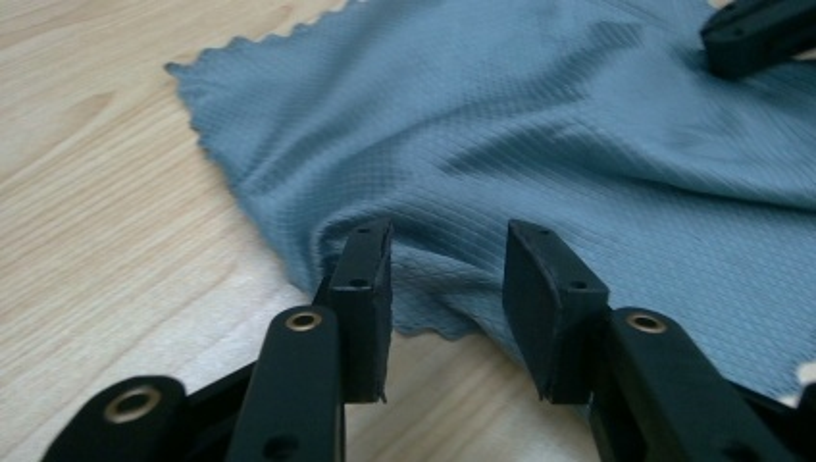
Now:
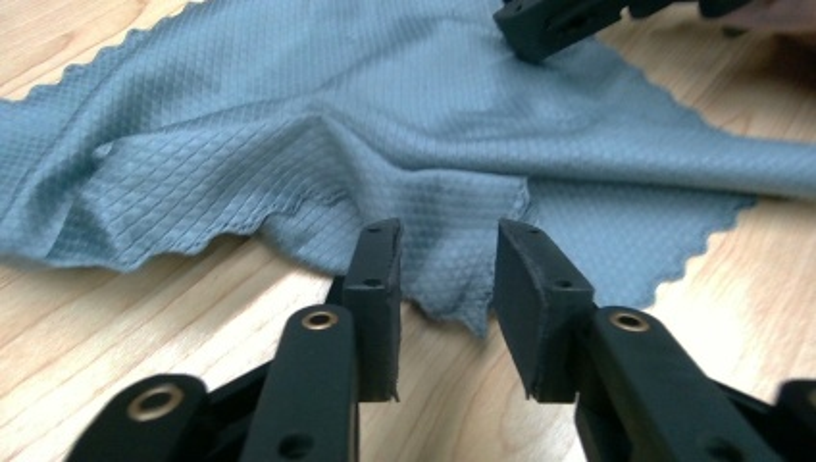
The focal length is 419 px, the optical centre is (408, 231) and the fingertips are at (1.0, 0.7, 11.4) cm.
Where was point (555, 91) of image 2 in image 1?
[759, 109]
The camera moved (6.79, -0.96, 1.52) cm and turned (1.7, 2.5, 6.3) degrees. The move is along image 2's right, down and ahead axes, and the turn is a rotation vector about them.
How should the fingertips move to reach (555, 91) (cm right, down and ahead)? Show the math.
Match in image 1: (759, 109)
Lens distortion: small
Without the rotation = (759, 109) rotated by (-1.7, -2.5, -6.3) degrees = (712, 91)
Parallax in x = 712 − 555 = 157 px
Pixels from centre = 712 − 408 = 304 px
Depth = (focal length × move right − pixels from centre × move ahead) ÷ parallax = (419 × 6.79 − 304 × 1.52) ÷ 157 = (2845.01 − 462.08) ÷ 157 = 2382.93 ÷ 157 = 15.2 cm
Right of the camera = (x − centre x) × depth ÷ focal length = (555 − 408) × 15.2 ÷ 419 = 5.3 cm
Down from the camera = (y − centre y) × depth ÷ focal length = (91 − 231) × 15.2 ÷ 419 = -5.1 cm
From the fingertips = (right, down, depth) − fingertips = (5.3, -5.1, 15.2) − (1.0, 0.7, 11.4) = (4.3, -5.8, 3.8) cm
Would closing now pinch that exact spot? no
